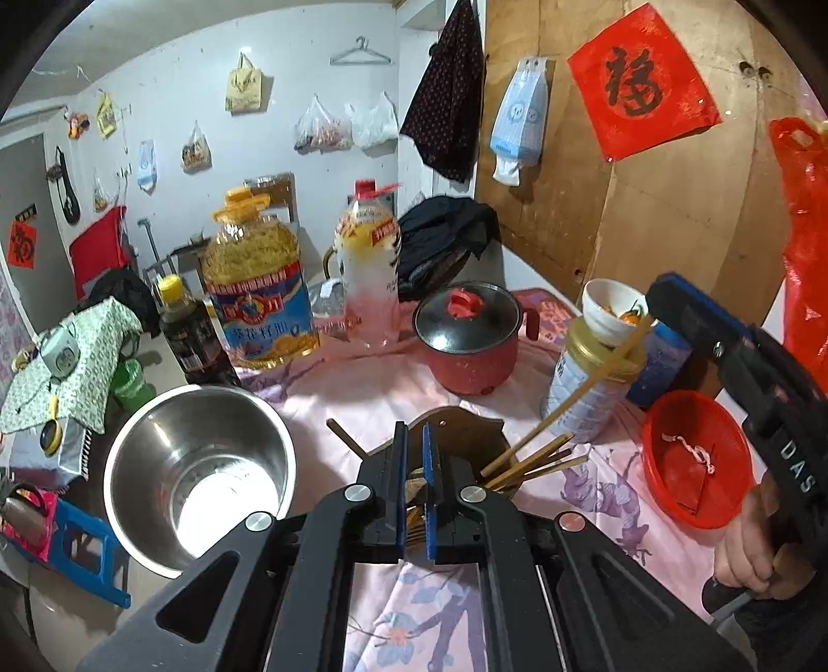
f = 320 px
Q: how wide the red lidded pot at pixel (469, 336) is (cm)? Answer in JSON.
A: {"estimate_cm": 16.0}
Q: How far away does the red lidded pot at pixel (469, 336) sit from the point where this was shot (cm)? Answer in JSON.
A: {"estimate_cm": 44.9}
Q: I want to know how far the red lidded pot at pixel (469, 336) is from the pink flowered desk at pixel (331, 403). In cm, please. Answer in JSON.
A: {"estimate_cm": 25.1}
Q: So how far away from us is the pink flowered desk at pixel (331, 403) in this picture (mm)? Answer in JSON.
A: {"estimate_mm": 515}
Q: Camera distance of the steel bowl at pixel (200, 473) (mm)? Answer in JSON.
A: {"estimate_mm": 379}
